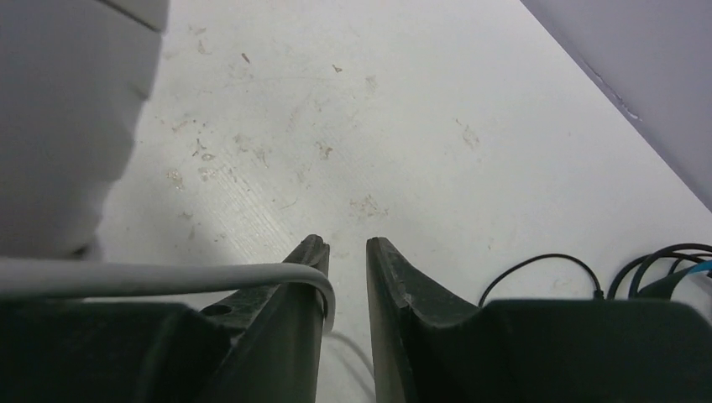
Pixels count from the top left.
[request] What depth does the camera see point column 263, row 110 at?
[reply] 349 mm.
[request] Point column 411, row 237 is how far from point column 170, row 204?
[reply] 216 mm.
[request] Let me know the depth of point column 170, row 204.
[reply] 306 mm.
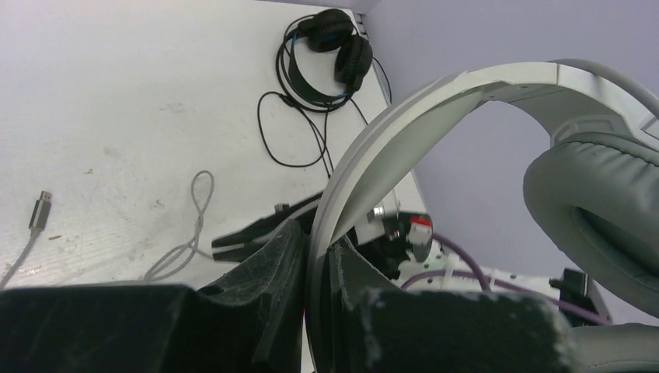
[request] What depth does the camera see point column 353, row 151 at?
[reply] 121 mm.
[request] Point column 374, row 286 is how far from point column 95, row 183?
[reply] 493 mm.
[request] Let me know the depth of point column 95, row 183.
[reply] 449 mm.
